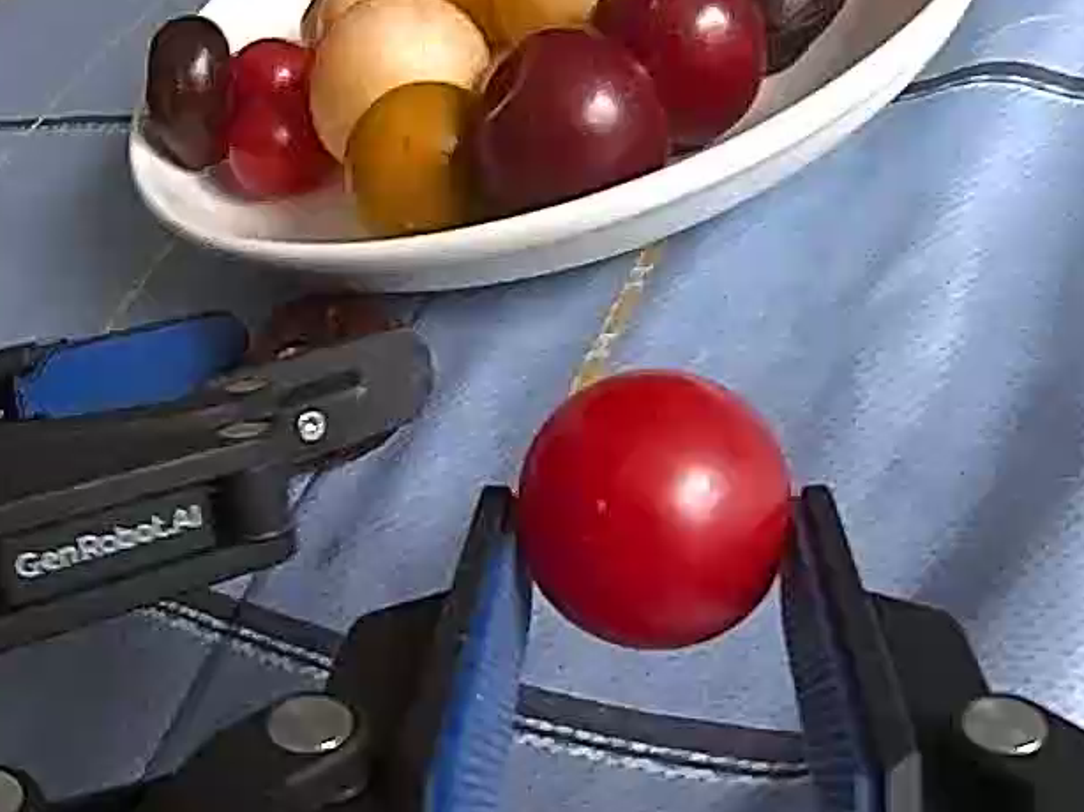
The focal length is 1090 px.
What depth direction, closer to the camera or farther from it, takes the white bowl at 712,186 to the red tomato at 652,489?
(a) closer
(b) farther
(a) closer
With fingers that open to 8cm, is the red fruit at 564,122 narrow enough for the gripper to close around it?
(a) Yes
(b) No
(a) Yes
Thinking about the red fruit at 564,122, would the red tomato at 652,489 need to go farther away from the camera or closer to the camera to end up in the same spot?
(a) closer
(b) farther
(b) farther
